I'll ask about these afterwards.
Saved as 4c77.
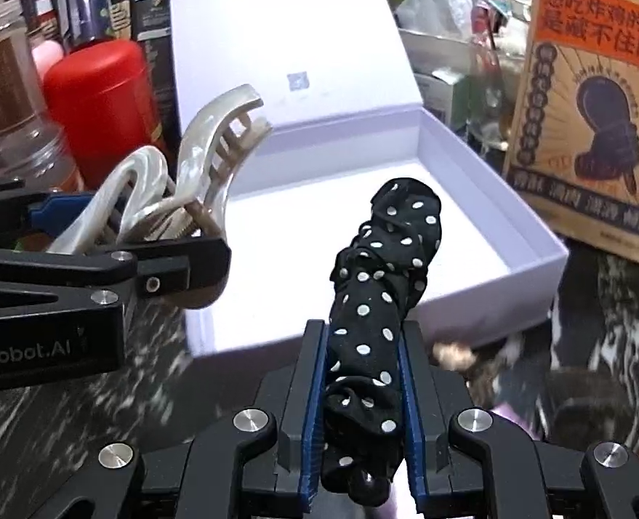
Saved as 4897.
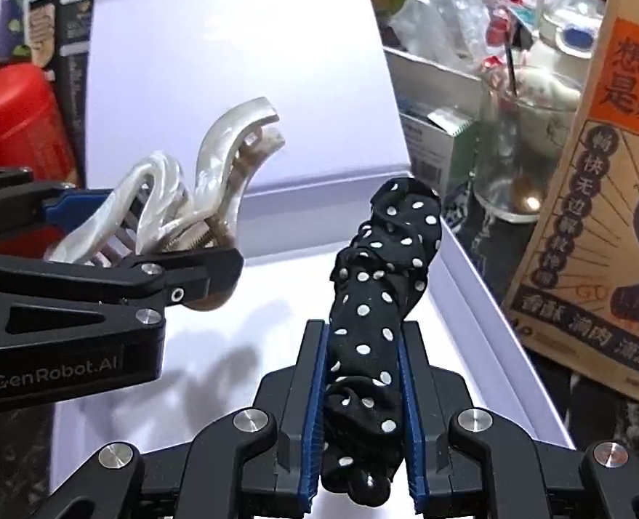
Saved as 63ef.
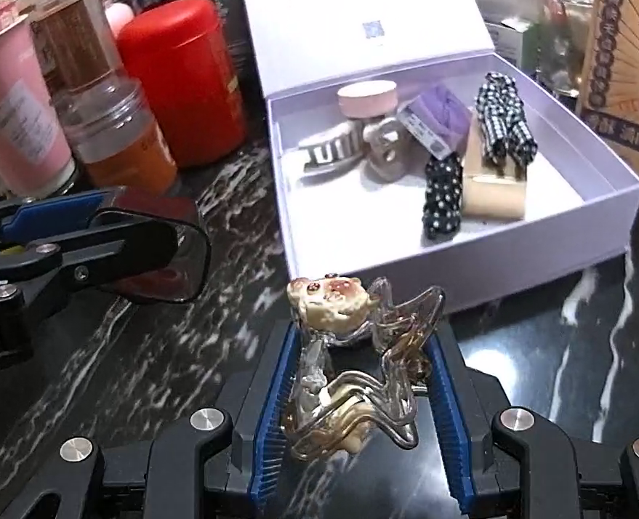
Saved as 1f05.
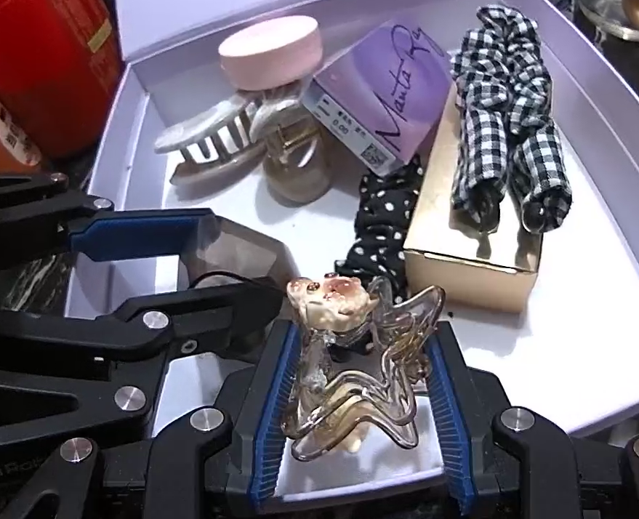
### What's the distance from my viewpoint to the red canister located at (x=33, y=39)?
about 20.7 centimetres

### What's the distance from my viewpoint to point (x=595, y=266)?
about 15.7 centimetres

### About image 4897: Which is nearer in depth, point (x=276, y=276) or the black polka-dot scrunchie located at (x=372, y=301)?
the black polka-dot scrunchie located at (x=372, y=301)

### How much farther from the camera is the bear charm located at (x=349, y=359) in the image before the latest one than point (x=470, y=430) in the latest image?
16.4 centimetres

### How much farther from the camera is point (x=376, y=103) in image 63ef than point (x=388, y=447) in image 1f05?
19.5 centimetres

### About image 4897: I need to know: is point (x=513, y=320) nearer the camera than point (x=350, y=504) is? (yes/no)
no

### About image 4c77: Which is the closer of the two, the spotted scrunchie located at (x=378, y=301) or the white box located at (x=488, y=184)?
the spotted scrunchie

